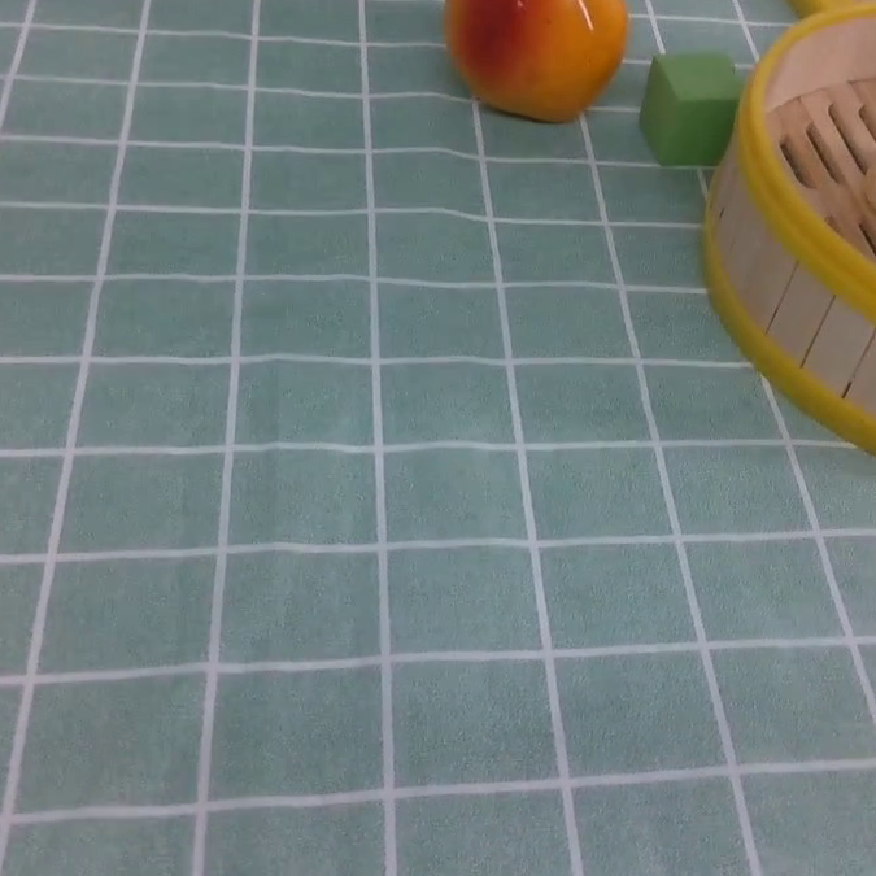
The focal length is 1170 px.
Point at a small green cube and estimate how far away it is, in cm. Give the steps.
Location: (691, 101)
Edges: (677, 165), (701, 52)
Size in pixels = √((701 − 677)² + (165 − 52)²) = 116 px
Actual size ≈ 4.9 cm
Depth = focal length × actual size / size in pixels = 1170 × 4.9 / 116 = 49.4 cm
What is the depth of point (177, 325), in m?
0.412
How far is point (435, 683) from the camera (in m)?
0.335
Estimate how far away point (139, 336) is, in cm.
40.6
